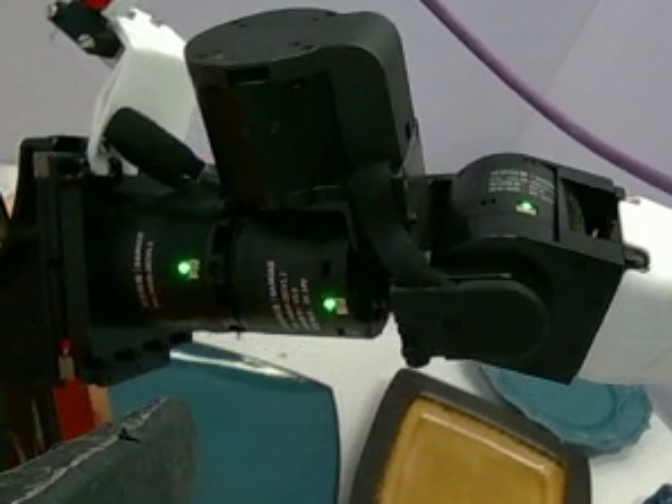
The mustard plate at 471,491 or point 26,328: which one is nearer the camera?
point 26,328
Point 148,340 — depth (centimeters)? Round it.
39 cm
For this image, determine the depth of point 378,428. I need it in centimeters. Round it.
70 cm
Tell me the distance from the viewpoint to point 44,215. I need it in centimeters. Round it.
36 cm
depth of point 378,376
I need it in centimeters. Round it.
79 cm
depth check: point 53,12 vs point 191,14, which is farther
point 191,14
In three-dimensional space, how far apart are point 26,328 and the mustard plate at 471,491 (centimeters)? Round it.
43 cm
